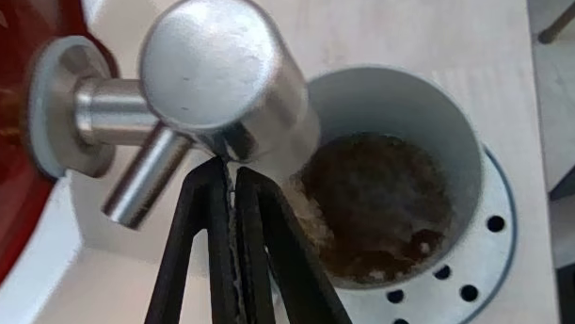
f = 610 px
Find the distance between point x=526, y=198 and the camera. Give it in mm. Estimated at 348 mm.
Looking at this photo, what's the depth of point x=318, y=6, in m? I'd say 0.400 m.
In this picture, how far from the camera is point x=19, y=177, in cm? I'd estimate 13.0 cm.
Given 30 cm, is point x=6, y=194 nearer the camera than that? yes
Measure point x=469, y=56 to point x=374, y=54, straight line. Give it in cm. Just about 5.2 cm.
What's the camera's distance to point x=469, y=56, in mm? Depth: 377 mm.
